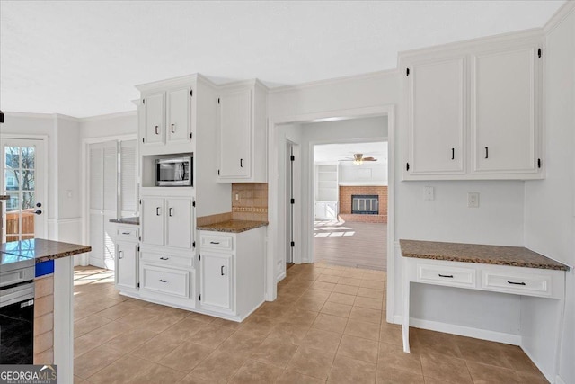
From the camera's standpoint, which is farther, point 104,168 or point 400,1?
point 104,168

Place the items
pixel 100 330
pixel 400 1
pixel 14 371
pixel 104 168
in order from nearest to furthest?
pixel 14 371 → pixel 400 1 → pixel 100 330 → pixel 104 168

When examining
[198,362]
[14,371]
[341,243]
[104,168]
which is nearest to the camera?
[14,371]

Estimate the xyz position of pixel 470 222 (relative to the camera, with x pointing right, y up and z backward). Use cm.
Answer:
(164, -27, -241)

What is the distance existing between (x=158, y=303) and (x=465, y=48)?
391cm

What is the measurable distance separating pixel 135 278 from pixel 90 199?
2.25 m

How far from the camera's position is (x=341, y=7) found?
1771mm

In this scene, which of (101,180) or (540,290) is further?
(101,180)

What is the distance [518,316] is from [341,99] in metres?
2.54

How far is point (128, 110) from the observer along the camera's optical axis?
4.09 metres

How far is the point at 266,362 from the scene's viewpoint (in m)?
2.05

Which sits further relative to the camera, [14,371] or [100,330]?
[100,330]

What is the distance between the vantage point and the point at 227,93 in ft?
10.1

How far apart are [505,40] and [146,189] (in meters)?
3.63

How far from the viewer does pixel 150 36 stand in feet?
6.84

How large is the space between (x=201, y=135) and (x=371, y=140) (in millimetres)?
2590

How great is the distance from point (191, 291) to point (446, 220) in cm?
262

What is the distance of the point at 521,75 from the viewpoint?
2.07 metres

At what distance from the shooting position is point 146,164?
3.17 meters

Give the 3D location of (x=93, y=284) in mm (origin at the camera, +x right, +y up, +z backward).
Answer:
(-2657, -1270, -3680)

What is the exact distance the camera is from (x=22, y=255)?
144 centimetres

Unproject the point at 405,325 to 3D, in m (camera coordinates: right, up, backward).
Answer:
(0.98, -1.11, -2.23)

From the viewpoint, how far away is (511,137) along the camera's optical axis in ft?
6.87
